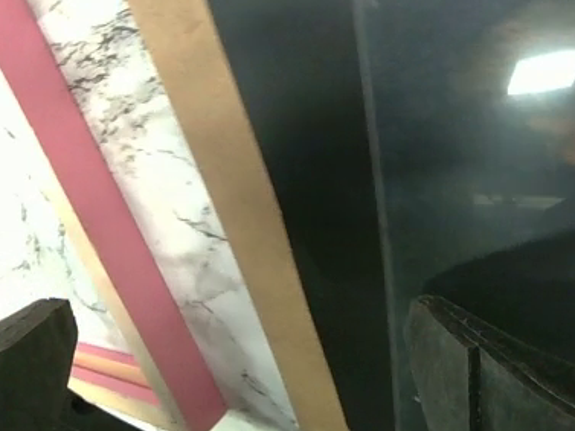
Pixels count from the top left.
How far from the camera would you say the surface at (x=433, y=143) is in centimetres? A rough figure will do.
The depth is 12 centimeters.

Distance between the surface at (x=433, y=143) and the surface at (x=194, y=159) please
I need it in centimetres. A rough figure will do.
About 8 centimeters, straight-line.

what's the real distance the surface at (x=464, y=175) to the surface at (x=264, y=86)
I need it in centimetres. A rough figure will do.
It's about 5 centimeters.

